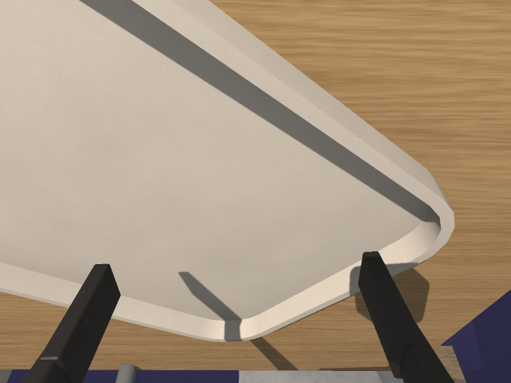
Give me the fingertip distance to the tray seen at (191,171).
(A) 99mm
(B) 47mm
(B) 47mm
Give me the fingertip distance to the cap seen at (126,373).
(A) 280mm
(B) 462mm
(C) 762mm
(A) 280mm
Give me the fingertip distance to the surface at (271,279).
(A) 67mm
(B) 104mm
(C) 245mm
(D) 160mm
(A) 67mm
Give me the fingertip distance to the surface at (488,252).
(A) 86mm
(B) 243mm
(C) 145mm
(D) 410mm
(C) 145mm
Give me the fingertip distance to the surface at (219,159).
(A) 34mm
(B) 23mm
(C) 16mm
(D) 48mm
(D) 48mm
